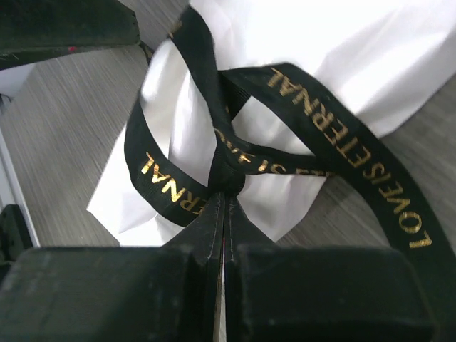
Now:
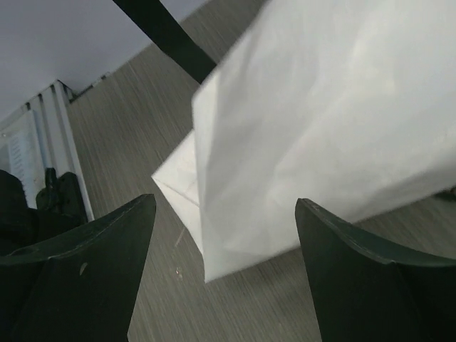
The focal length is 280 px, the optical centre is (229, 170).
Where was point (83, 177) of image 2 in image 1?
[25, 205]
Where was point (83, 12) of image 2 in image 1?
out of view
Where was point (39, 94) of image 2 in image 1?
out of view
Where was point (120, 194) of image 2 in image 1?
[65, 224]
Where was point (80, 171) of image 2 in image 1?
[22, 200]
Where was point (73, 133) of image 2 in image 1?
[10, 153]
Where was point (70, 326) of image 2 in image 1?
on the gripper
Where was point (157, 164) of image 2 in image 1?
[97, 178]
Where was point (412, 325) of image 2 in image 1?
on the gripper
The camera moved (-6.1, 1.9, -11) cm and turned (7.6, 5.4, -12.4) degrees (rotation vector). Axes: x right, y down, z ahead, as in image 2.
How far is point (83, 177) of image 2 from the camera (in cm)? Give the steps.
Match in image 1: (25, 205)
Lens distortion: small
With the camera's turn undone = (25, 205) rotated by (-7.6, -5.4, 12.4) degrees = (-29, 195)
Parallax in x = -29 - 83 = -112 px
Pixels from centre = -29 - 229 = -258 px
Depth = (focal length * move right - pixels from centre * move ahead) / parallax = (280 * (-6.1) - (-258) * (-11)) / (-112) = (-1708 - 2838) / (-112) = -4546 / (-112) = 40.6 cm
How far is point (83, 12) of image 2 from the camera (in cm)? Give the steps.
Match in image 1: out of view, so can't triangulate
Depth by eye: about 44.3 cm
